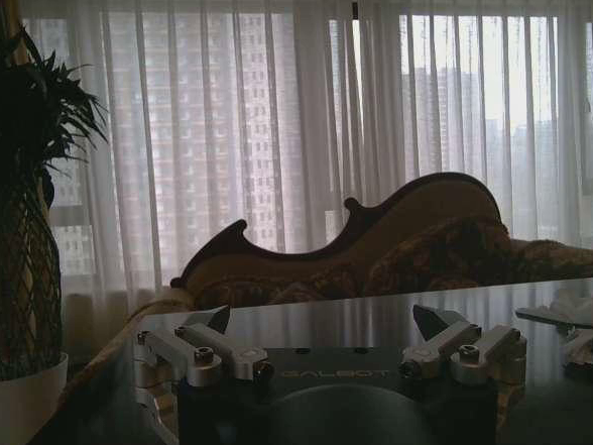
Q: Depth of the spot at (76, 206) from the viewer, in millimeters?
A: 2411 millimeters.
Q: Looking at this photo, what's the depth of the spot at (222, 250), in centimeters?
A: 190.2 centimeters.
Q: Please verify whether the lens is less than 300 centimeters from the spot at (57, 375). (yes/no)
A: Yes.
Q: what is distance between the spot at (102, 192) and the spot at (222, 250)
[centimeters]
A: 101.9 centimeters.
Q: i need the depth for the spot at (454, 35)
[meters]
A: 2.649 meters.
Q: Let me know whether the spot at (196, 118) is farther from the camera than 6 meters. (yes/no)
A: No.
